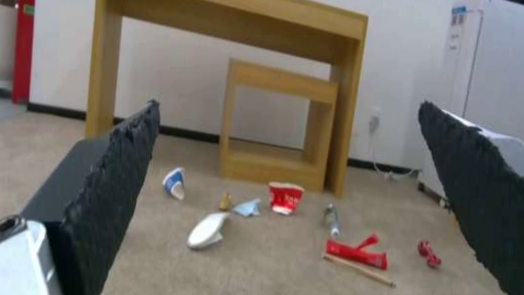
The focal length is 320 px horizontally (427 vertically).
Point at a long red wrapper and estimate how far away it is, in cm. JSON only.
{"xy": [347, 252], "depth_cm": 115.6}
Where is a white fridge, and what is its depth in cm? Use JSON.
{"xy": [489, 85], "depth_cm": 186.5}
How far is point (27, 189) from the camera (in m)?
1.158
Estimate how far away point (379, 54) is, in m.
2.339
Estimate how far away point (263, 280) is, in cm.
96.4
